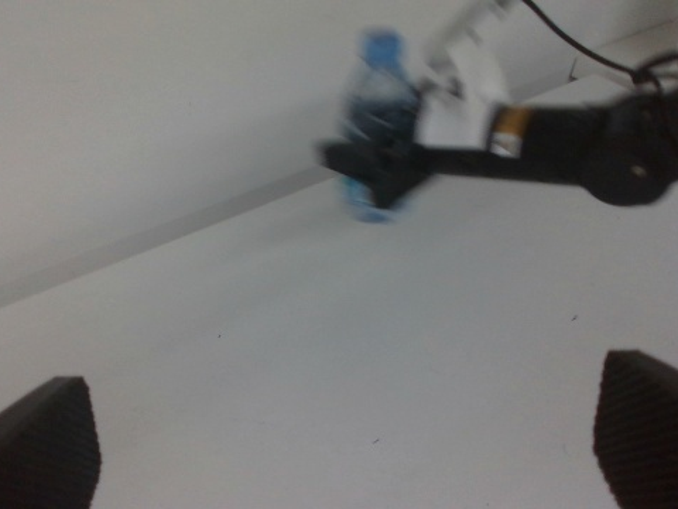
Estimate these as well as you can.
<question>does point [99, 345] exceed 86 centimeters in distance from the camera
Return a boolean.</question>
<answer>False</answer>
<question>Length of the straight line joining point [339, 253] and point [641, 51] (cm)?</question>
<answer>I get 64.3 centimeters.</answer>
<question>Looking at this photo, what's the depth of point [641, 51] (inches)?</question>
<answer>Roughly 38.7 inches from the viewpoint.</answer>
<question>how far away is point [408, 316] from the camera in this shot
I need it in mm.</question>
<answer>Estimated at 592 millimeters.</answer>
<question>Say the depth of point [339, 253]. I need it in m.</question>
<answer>The depth is 0.648 meters.</answer>
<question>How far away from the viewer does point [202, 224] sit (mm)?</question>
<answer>I'd estimate 729 millimeters.</answer>
